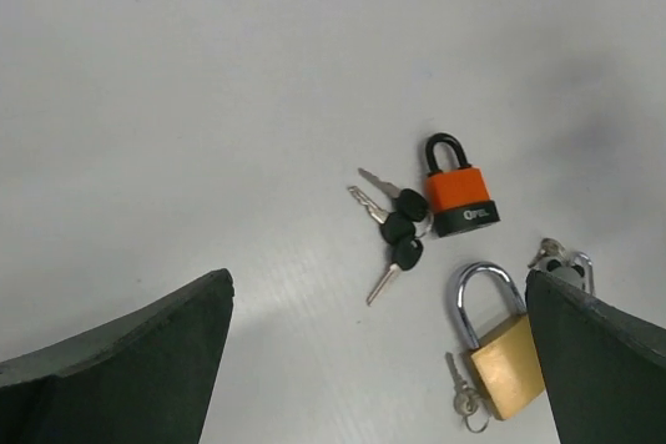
(1) What is the forward (approach-axis) distance from the jaw tips to the brass padlock at (504, 359)?
Solution: About 0.057 m
(2) How far is the brass padlock at (504, 359) laterally from where the fingertips are?
Solution: Right: 0.082 m
(3) how far ahead along the gripper direction is the black-headed key at (397, 228)
Solution: About 0.119 m
